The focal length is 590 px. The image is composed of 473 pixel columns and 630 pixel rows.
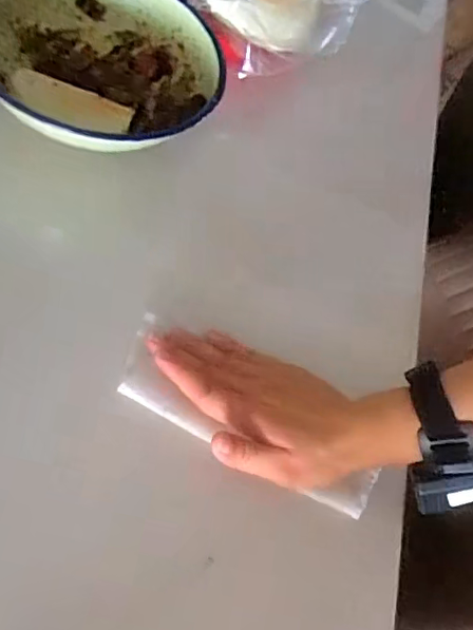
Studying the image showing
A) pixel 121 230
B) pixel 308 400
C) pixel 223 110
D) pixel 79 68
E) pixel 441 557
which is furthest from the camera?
pixel 121 230

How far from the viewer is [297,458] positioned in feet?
1.192

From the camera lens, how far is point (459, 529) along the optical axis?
1.458 feet

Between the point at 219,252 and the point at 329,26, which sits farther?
the point at 219,252

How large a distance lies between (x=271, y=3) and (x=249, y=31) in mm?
28

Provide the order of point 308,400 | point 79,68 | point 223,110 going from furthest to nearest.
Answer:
1. point 223,110
2. point 79,68
3. point 308,400

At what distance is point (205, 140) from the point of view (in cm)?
59.6

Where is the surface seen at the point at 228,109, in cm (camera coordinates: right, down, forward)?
(-0.7, -19.7, 57.0)

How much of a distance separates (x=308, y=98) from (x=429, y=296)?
24.6 centimetres

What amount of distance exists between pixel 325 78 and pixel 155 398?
0.352 meters

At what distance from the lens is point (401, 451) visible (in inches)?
14.69

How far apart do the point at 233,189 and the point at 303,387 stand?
0.298 meters

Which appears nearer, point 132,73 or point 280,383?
point 280,383

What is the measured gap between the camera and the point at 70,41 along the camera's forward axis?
0.503m

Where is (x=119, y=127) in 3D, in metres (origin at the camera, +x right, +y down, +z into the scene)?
(-0.090, -0.144, 0.458)

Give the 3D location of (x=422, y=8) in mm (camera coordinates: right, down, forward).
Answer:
(695, -1139, 2201)

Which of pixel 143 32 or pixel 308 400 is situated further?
pixel 143 32

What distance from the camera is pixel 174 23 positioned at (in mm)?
506

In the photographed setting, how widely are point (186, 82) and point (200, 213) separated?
170 millimetres

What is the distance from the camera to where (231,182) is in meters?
0.625

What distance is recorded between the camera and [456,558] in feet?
1.447

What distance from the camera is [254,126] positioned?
582mm

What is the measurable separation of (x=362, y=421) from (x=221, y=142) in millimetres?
339
